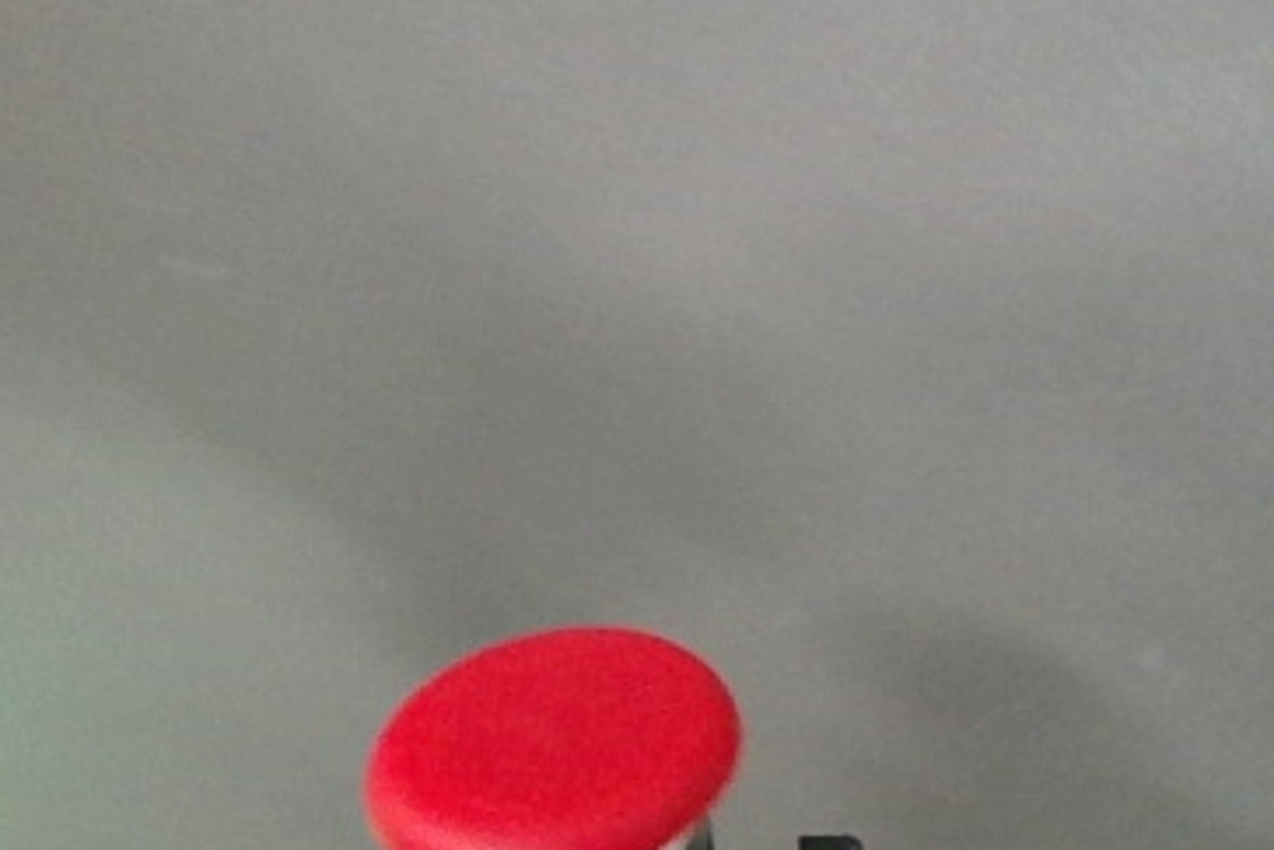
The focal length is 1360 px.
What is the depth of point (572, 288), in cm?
22.7
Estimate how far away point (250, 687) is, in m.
0.292
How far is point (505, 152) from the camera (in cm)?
22.0
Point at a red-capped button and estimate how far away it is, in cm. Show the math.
Position in the image: (540, 767)
Edges: (372, 759), (736, 759)
Span in the image = 736 - 372 = 364 px
Actual span ≈ 3.5 cm
Depth = focal length × actual span / span in the image = 1360 × 3.5 / 364 = 13.1 cm
